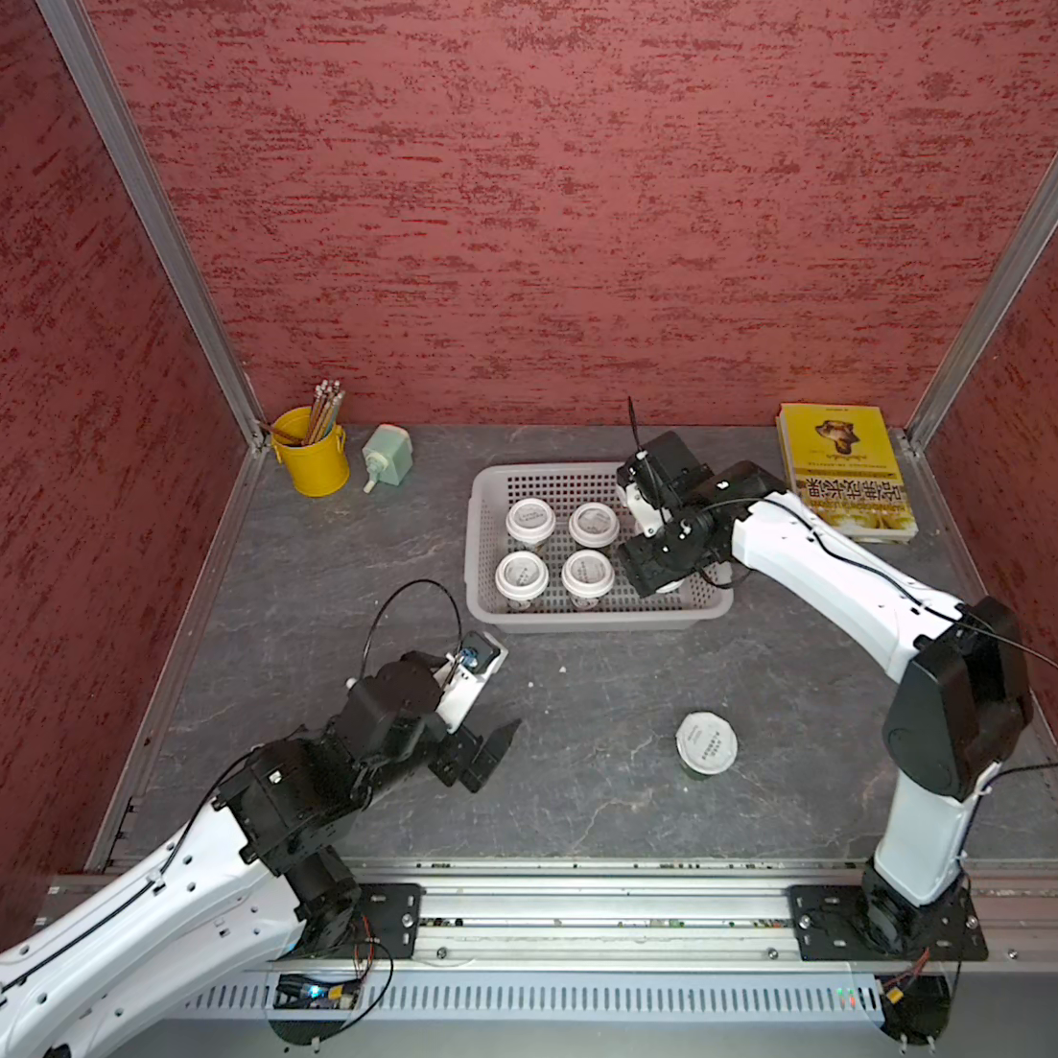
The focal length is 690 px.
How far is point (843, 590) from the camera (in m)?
0.533
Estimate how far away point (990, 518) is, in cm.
107.7
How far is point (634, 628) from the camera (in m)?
0.982
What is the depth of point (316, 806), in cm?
51.8
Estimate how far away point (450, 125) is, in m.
0.861
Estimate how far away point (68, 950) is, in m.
0.446
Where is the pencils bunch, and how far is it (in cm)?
(326, 401), 104.2 cm
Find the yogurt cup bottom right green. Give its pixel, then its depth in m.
(706, 741), 0.823 m
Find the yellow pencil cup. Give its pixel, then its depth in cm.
(318, 468), 110.5 cm
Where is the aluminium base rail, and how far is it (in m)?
(612, 915), 0.768 m
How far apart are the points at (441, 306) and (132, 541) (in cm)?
54.0
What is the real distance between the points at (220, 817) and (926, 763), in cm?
51.7
